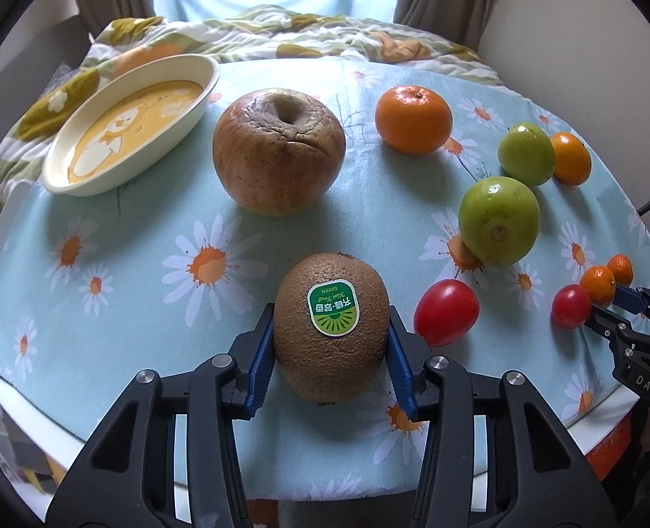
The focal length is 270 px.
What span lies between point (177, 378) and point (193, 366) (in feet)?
0.168

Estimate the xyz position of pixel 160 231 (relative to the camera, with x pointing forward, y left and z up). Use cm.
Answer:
(14.7, 10.5, 1.9)

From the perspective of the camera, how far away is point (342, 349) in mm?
91

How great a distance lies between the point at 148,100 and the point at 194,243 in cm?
20.6

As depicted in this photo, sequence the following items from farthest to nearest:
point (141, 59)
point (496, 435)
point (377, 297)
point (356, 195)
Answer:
point (141, 59) > point (356, 195) > point (377, 297) > point (496, 435)

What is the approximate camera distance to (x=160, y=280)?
134 millimetres

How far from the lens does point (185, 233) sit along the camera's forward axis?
14.7 cm

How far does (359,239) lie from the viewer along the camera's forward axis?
151 mm

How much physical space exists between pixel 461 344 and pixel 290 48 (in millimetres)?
728

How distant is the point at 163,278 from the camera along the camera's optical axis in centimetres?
13.5

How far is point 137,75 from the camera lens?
19.2 centimetres

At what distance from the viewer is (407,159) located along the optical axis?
18.0cm

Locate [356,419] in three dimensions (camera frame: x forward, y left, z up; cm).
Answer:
(11.0, -1.4, -7.4)

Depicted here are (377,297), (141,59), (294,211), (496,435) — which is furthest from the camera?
(141,59)

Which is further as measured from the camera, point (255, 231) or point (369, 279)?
point (255, 231)

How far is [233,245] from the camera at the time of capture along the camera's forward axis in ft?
0.477

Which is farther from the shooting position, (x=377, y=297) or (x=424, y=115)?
(x=424, y=115)

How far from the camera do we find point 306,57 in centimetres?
52.2

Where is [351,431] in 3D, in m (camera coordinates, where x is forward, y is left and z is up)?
(0.107, -0.012, -0.079)

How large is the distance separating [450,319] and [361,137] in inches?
5.80

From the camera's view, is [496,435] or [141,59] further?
[141,59]

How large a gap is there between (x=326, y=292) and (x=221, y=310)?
6.5 centimetres

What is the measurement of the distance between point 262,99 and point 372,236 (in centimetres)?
9.6
